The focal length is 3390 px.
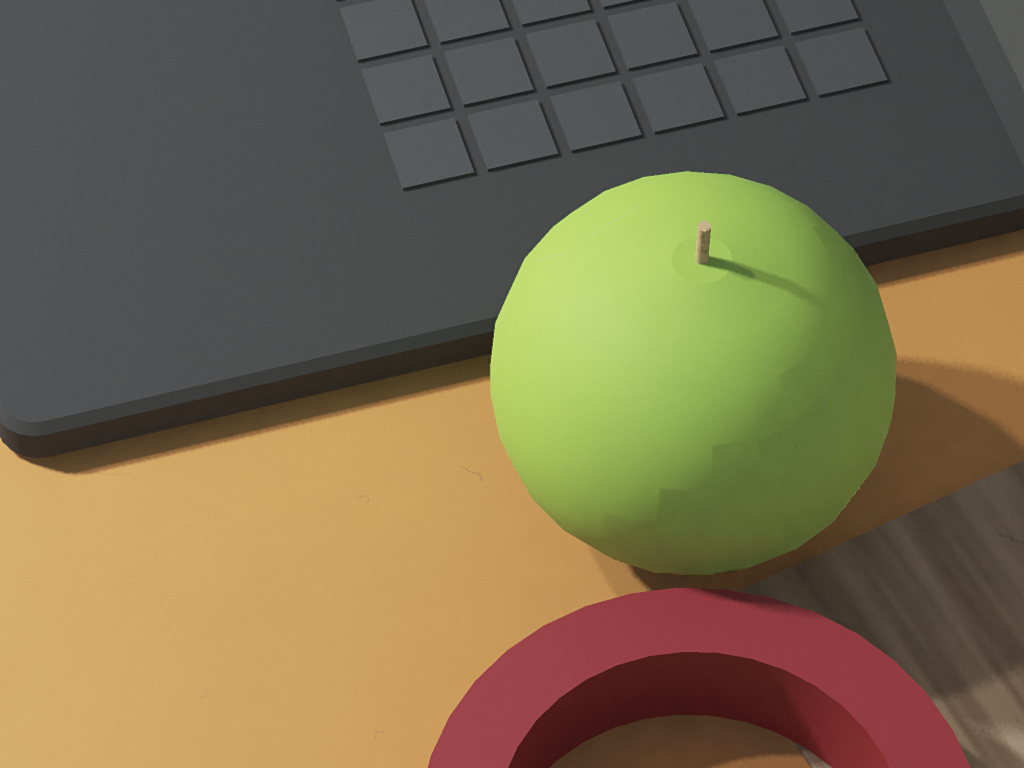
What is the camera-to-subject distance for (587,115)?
743 millimetres

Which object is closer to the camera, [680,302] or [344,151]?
[680,302]

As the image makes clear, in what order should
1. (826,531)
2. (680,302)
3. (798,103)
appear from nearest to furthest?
(680,302)
(826,531)
(798,103)

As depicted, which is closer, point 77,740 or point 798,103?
point 77,740

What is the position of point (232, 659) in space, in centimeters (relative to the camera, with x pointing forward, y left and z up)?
(67.7, 5.6, -5.5)

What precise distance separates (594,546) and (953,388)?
3.89 inches

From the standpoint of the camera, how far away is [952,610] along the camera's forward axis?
683 mm

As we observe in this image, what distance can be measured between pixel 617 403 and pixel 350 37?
155mm

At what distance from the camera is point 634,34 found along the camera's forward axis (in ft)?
2.48

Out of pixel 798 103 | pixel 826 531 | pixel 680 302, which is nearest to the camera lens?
pixel 680 302

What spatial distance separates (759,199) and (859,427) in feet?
0.16

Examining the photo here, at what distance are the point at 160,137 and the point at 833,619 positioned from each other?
184 mm

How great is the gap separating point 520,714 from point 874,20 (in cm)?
20.4

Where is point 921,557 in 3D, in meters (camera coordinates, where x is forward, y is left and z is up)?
(0.690, -0.083, -0.035)

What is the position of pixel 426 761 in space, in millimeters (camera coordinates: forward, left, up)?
(664, 17, -74)

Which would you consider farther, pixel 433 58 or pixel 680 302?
pixel 433 58

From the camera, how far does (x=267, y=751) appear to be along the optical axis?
0.67 meters

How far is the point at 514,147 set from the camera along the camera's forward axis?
73.8 cm

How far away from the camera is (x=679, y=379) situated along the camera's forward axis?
63.3 cm

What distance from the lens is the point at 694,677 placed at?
657mm

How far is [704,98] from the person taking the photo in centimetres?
74.6

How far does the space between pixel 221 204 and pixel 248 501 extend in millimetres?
70

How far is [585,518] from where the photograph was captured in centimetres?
65.3
